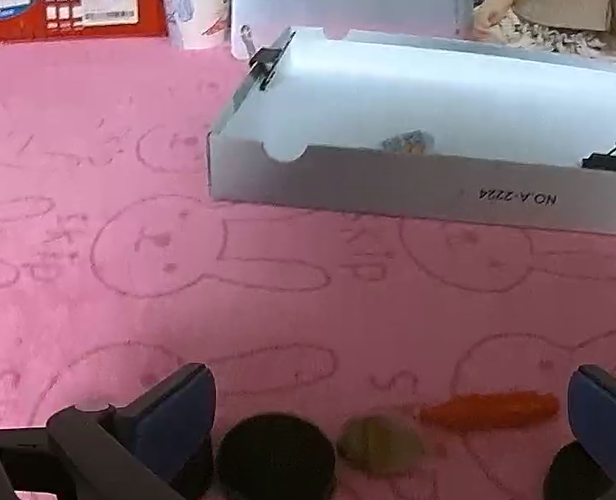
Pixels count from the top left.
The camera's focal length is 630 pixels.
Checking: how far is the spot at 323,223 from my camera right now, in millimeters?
Roughly 290 mm

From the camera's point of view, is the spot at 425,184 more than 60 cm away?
Nope

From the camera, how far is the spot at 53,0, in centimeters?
Roughly 56.2 cm

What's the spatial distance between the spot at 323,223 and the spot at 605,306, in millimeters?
Roughly 132 mm

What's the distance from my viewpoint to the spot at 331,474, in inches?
Roughly 6.5 in

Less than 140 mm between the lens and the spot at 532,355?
Nope

